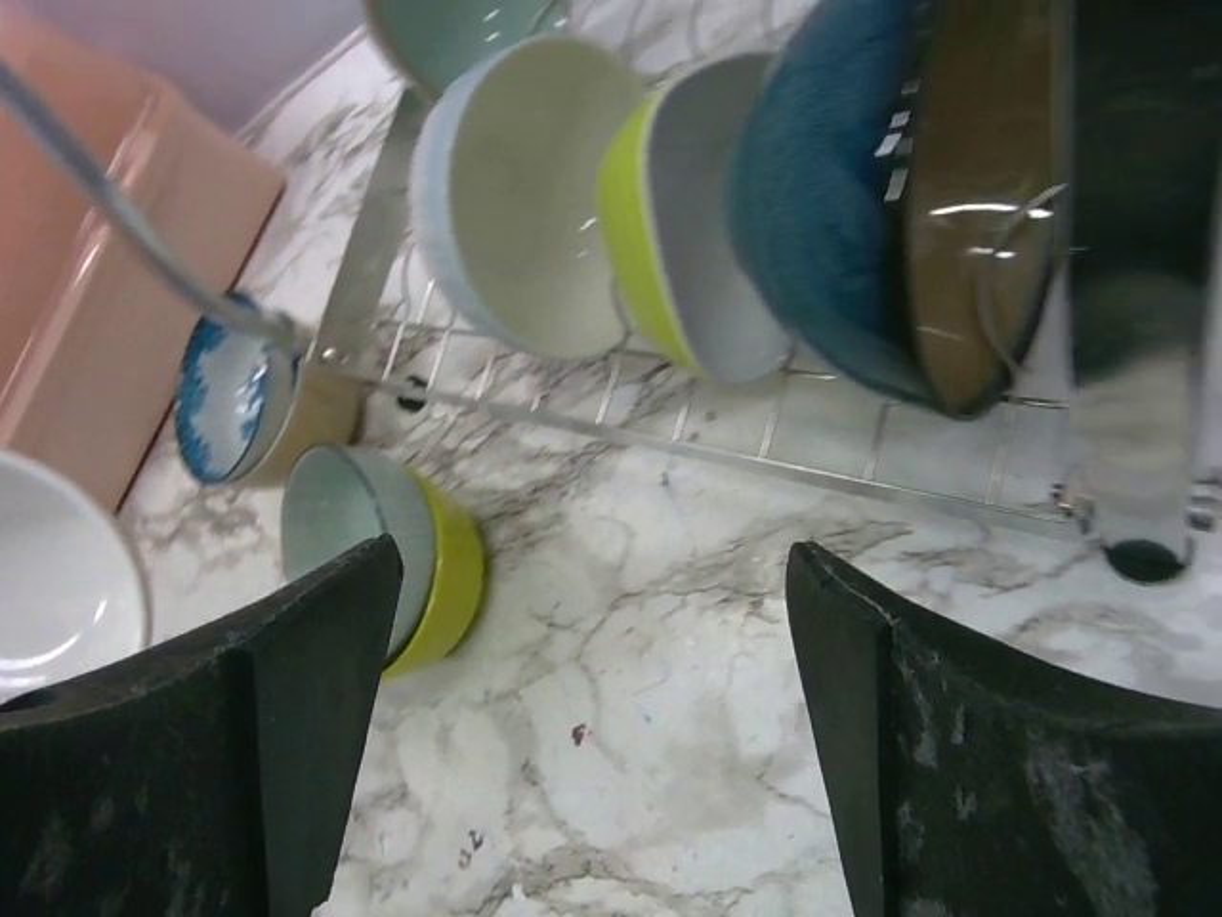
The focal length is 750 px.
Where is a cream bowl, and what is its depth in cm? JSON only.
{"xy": [516, 138], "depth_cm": 27.0}
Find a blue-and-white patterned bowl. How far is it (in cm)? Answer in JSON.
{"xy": [235, 381], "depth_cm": 49.5}
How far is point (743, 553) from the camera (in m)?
0.314
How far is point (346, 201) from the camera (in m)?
0.580
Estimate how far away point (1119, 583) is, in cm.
23.5
